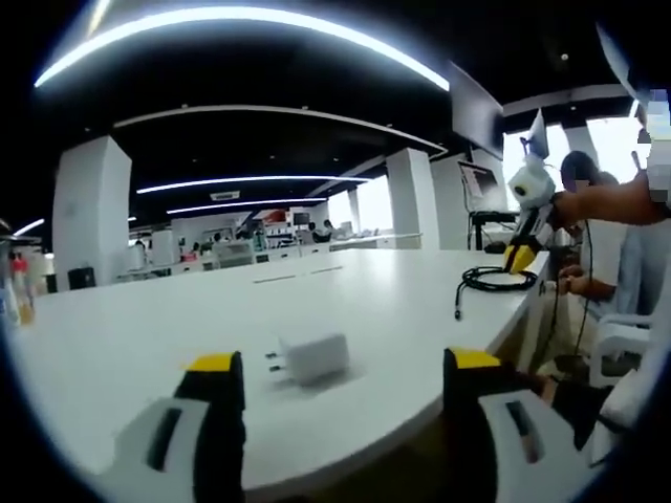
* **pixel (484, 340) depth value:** 17 centimetres.
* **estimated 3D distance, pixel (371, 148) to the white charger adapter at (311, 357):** 498 centimetres.
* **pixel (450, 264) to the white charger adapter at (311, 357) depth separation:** 42 centimetres.
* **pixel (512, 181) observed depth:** 28 centimetres.
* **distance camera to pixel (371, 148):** 449 centimetres.
